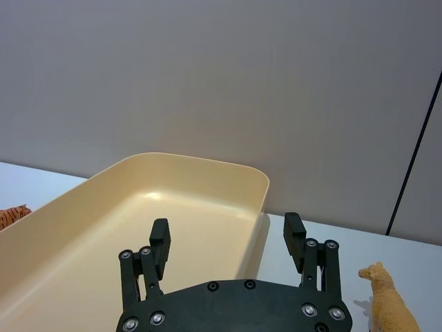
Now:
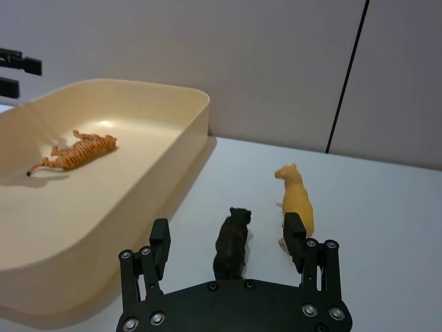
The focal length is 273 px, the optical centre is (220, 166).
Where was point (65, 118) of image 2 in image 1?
[117, 191]
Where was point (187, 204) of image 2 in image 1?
hidden
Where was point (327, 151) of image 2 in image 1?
[387, 234]
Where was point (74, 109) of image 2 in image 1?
[125, 182]
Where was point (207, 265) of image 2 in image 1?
out of view
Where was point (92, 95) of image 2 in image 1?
[142, 167]
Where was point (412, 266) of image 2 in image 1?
out of view
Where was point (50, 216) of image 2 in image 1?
[109, 310]
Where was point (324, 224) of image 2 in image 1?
out of view
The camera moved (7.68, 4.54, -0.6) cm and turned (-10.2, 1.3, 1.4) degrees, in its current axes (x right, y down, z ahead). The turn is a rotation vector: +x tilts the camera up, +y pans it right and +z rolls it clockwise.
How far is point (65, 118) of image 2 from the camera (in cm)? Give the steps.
In image 1: (117, 191)
Lens distortion: small
Without the rotation = (117, 191) rotated by (10.2, -1.3, -1.4) degrees = (110, 145)
Parallax in x = 110 - 65 = 45 px
Pixels from centre = 110 - 220 = -110 px
Depth = (focal length × move right - pixels from centre × move ahead) / parallax = (273 × 7.68 - (-110) × (-0.6)) / 45 = (2096.64 - 66) / 45 = 2030.64 / 45 = 45.1 cm
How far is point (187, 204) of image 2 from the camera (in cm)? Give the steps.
In image 1: hidden, so can't triangulate
Estimated depth ≈ 33.2 cm
